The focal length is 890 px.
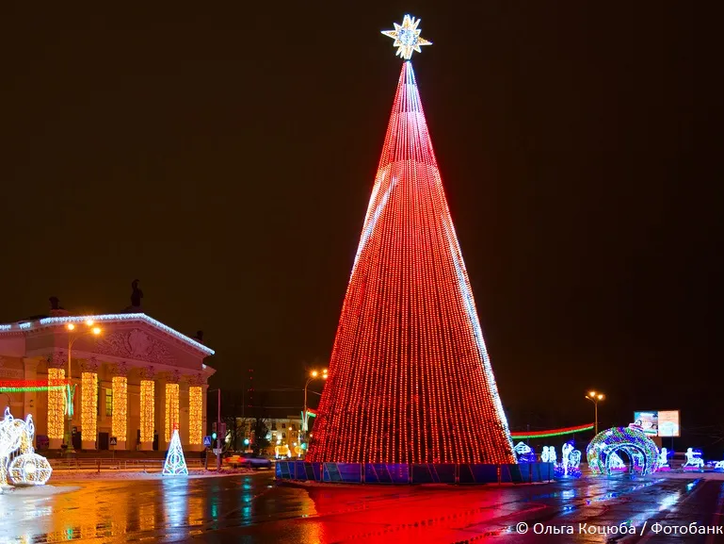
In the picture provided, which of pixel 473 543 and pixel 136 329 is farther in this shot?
pixel 136 329

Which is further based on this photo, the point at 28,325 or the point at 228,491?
the point at 28,325

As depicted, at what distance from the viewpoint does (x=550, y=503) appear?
21.0 meters

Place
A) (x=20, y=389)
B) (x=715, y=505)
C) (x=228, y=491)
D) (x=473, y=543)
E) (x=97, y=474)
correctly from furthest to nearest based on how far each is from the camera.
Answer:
(x=20, y=389) > (x=97, y=474) > (x=228, y=491) > (x=715, y=505) > (x=473, y=543)

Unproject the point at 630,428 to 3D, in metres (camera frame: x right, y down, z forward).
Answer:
(12.80, 7.46, 42.46)

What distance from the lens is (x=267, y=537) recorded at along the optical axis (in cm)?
1402

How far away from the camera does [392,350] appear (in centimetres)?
2636

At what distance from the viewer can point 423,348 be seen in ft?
86.4

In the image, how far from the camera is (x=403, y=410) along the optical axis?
85.7ft

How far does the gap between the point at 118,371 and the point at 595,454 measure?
3494 centimetres

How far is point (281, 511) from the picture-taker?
1891cm

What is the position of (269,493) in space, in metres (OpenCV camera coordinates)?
(-2.61, 6.26, 25.17)

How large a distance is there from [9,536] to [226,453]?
55.1 m

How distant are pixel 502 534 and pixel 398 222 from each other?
1392cm

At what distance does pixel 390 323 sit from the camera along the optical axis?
87.4 feet

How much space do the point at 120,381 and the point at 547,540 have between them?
5263cm

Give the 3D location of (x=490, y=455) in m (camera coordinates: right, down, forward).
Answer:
(3.97, 5.65, 27.40)

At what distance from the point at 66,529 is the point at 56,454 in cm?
3653

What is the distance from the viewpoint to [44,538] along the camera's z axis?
13.8 metres

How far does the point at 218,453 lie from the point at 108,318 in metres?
18.7

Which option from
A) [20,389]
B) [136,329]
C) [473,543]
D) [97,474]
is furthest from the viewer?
[136,329]

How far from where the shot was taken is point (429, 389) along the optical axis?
1024 inches
